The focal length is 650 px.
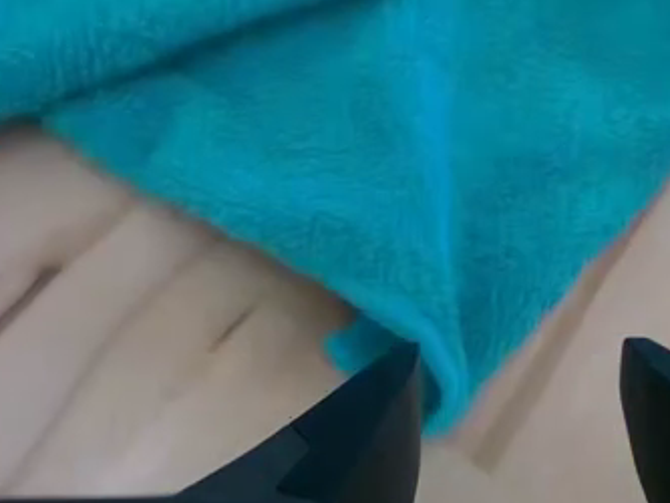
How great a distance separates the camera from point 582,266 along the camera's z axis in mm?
155

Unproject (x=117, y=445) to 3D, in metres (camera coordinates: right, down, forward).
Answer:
(-0.041, 0.038, 0.136)

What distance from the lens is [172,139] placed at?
0.151 m

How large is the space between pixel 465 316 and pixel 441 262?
19 millimetres

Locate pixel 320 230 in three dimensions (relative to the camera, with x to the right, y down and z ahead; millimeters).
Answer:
(-2, -4, 130)

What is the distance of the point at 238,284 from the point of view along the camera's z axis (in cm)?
15.0

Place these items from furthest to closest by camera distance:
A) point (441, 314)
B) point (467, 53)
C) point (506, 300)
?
1. point (467, 53)
2. point (506, 300)
3. point (441, 314)

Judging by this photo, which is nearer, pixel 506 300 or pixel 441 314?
pixel 441 314

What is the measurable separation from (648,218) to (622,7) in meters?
0.070

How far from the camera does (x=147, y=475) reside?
0.134 metres

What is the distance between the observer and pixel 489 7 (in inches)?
7.02

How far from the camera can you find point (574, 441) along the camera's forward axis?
14.4cm

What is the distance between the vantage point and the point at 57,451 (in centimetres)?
13.4

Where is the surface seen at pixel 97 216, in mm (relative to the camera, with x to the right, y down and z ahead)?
(-50, -8, 152)

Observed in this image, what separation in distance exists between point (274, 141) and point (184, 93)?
0.026 m

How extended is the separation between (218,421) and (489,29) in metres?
0.122

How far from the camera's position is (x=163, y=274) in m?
0.149

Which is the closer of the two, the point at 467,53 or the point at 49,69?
the point at 49,69

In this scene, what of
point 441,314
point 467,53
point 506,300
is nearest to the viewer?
point 441,314

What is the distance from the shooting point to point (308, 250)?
0.130 meters

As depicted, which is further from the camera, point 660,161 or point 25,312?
point 660,161

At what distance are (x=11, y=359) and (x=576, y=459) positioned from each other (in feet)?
0.395

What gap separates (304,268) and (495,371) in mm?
52
